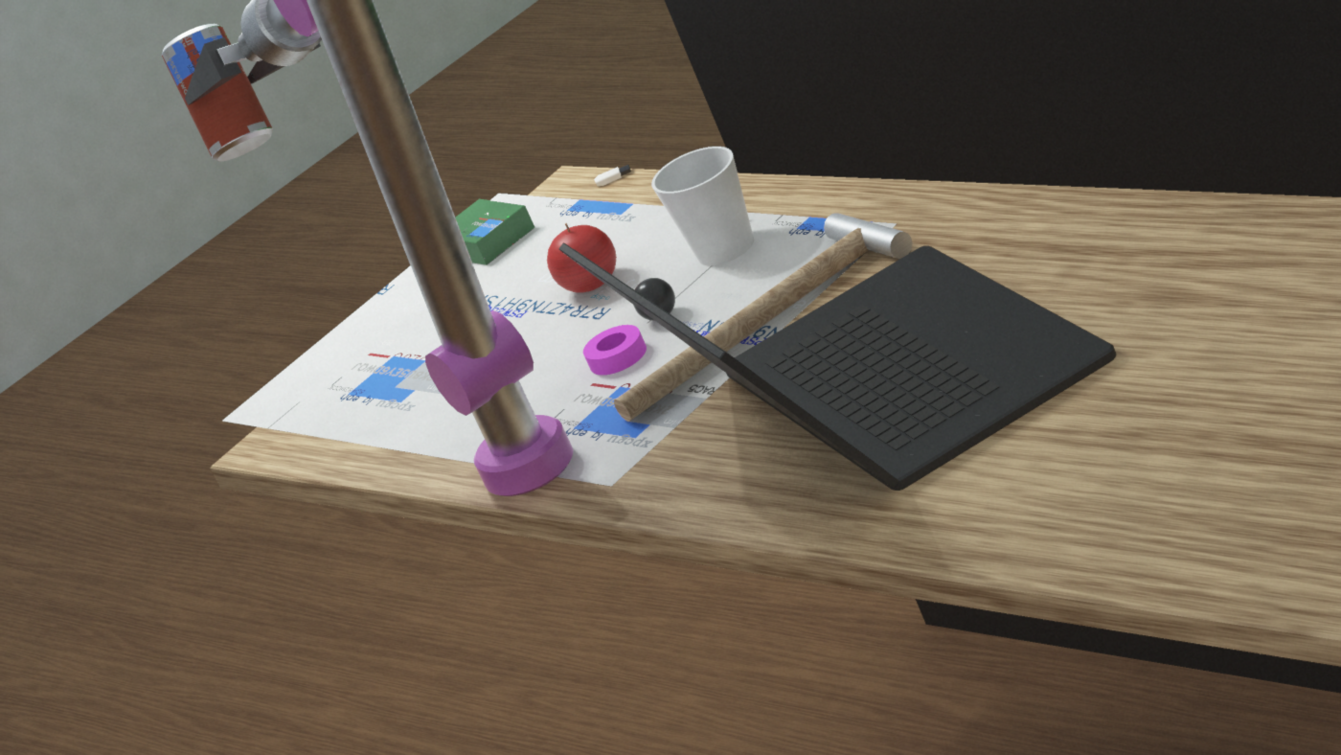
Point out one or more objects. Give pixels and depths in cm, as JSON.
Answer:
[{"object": "laptop", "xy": [904, 362], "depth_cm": 299.0}, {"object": "plug", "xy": [612, 175], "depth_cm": 360.5}]

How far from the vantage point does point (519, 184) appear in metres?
5.926

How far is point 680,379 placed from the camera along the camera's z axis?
3133 millimetres

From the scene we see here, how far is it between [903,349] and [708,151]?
1.407ft

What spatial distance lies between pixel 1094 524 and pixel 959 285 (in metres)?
0.463

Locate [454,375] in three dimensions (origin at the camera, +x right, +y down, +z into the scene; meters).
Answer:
(-0.198, -0.002, 3.015)

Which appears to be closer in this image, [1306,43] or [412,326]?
[1306,43]

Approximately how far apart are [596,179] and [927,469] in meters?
0.888

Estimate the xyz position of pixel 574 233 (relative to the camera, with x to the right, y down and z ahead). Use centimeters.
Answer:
(-9.9, -14.8, 336.9)

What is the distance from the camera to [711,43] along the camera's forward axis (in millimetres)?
3804

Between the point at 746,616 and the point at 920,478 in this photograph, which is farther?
the point at 746,616

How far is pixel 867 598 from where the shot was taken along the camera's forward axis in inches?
170.45

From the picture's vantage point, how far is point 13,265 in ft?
19.671

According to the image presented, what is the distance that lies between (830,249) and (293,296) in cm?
279.7

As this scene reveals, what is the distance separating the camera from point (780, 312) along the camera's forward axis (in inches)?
125.38

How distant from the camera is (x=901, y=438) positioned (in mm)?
2876

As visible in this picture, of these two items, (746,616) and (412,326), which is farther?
(746,616)

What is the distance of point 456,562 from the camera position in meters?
4.829
